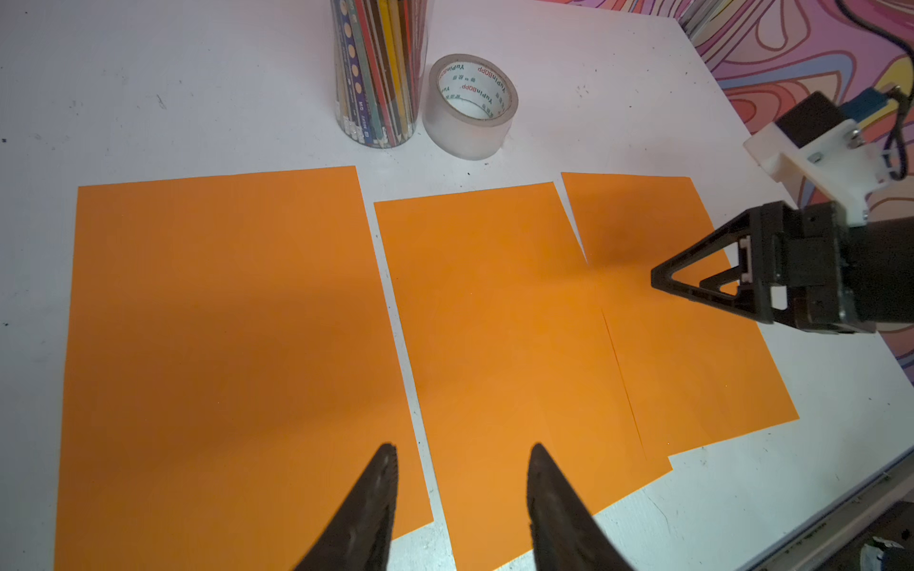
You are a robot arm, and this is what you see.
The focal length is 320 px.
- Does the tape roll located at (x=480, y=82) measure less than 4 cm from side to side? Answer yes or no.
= no
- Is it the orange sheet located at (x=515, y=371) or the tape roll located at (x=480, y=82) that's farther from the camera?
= tape roll
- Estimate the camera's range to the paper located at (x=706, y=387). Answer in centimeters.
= 32.6
